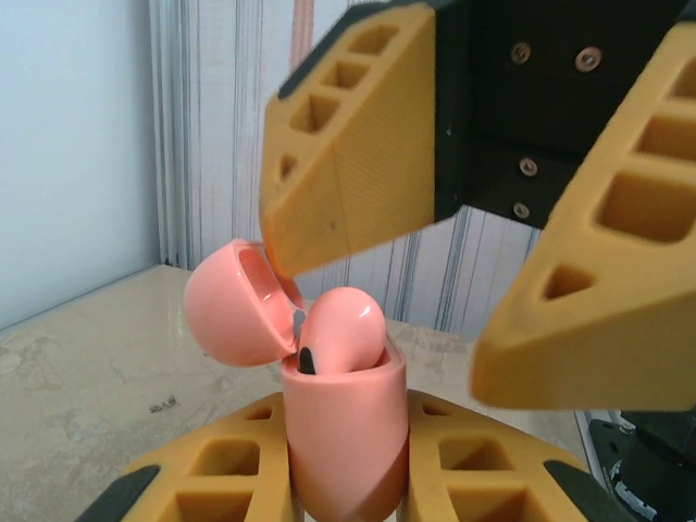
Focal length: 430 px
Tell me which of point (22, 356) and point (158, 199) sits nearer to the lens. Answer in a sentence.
Point (22, 356) is closest.

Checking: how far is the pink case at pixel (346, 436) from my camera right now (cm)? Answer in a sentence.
I'd estimate 6.5 cm.

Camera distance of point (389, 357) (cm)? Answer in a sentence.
I'd estimate 7.1 cm.

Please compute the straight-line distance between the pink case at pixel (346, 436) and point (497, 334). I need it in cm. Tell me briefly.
Roughly 2.8 cm.

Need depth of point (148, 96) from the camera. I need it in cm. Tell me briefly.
Around 80.7 cm.

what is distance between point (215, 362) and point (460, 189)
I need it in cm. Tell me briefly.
Around 46.4 cm, point to point.

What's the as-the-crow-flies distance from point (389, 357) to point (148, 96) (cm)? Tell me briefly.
Close to 89.2 cm.

